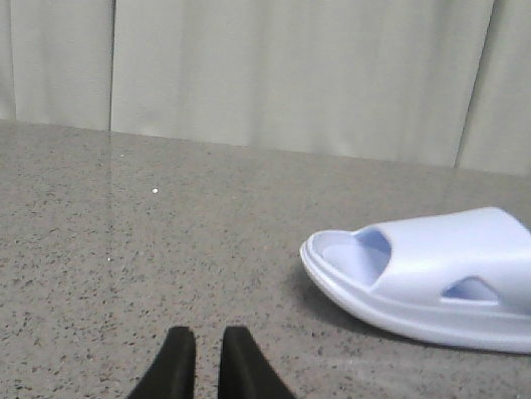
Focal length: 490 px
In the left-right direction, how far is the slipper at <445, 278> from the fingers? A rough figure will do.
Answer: 5 in to the right
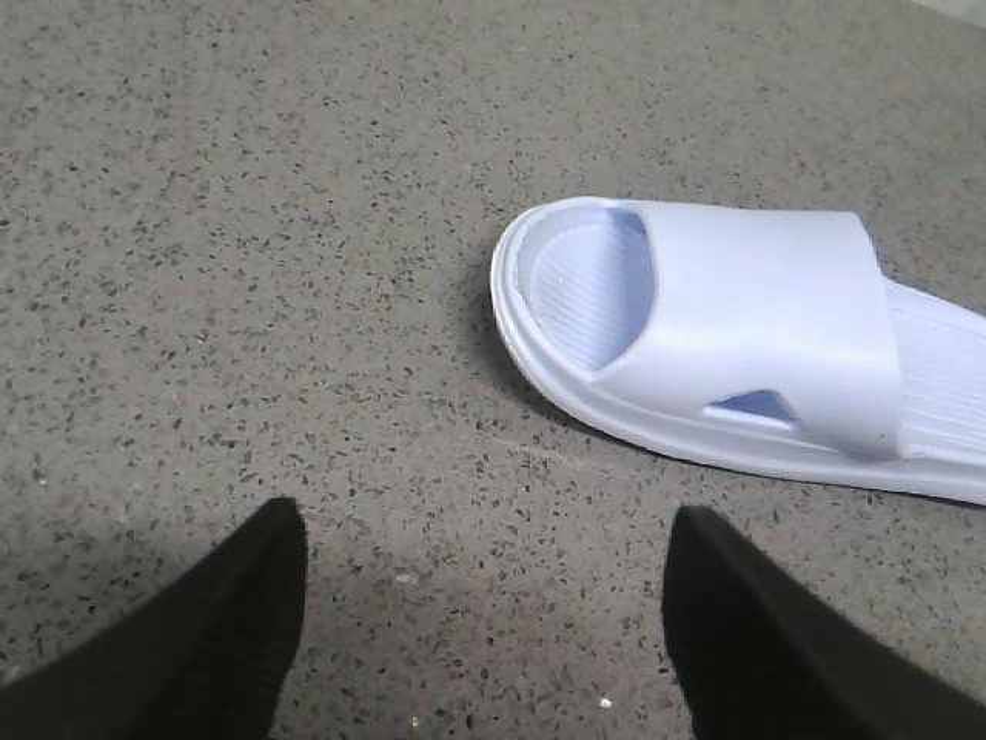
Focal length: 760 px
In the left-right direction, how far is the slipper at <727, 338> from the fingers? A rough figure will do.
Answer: 3 in to the right
